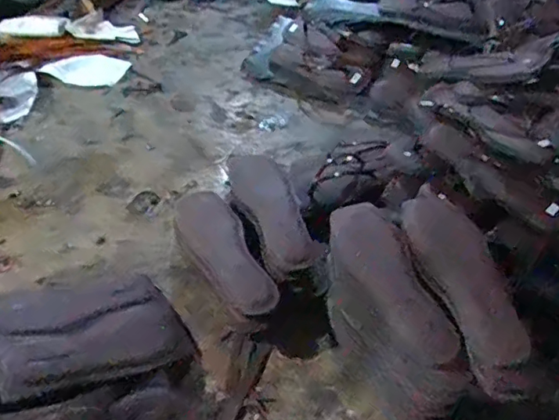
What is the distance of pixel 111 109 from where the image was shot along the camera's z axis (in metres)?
1.096

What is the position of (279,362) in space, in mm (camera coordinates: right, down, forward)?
(-1, 202, 700)

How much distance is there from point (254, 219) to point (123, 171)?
0.345 metres

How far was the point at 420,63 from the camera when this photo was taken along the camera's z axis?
1.119 metres

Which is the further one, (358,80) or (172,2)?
(172,2)

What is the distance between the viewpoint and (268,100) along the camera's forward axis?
1146 millimetres

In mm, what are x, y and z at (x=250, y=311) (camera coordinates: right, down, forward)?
(-39, 139, 721)

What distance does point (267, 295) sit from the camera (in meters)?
0.727

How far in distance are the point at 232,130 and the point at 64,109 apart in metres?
0.350

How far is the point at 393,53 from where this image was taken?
3.720 feet

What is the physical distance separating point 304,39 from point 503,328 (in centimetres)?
78.5

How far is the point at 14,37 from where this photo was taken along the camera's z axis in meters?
1.187

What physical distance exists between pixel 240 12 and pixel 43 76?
602 millimetres

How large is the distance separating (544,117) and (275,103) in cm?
53.9

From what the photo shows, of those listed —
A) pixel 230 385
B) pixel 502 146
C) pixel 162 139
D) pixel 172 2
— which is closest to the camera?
pixel 230 385

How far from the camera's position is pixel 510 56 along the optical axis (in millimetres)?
946

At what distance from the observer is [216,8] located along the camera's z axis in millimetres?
1509

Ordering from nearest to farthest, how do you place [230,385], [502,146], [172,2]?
1. [230,385]
2. [502,146]
3. [172,2]

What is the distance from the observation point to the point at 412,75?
113.3 cm

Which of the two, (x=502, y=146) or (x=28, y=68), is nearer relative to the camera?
(x=502, y=146)

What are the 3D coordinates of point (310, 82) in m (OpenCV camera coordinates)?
(0.070, -0.288, 1.194)

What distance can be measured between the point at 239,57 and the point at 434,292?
0.797 m
